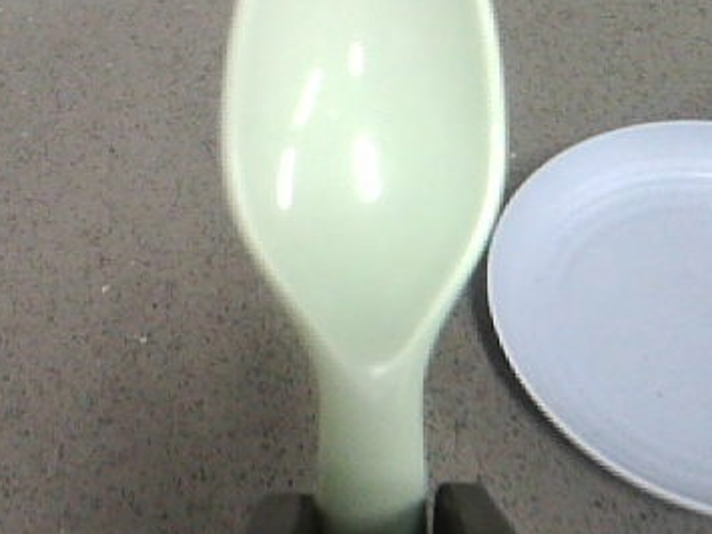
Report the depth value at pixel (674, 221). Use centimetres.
49.5 cm
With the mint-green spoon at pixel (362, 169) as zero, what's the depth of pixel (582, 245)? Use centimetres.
36.6 cm
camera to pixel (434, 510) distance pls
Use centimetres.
10.8 cm
